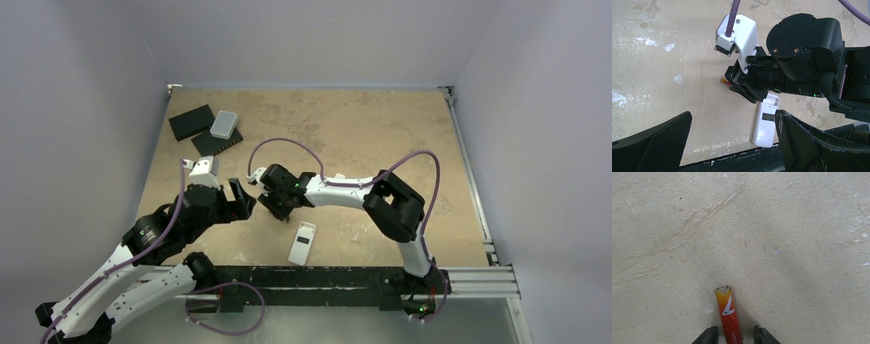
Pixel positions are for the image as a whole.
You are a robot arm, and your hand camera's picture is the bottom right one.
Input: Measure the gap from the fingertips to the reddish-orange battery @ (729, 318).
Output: I'd put it at 0.4 inches.
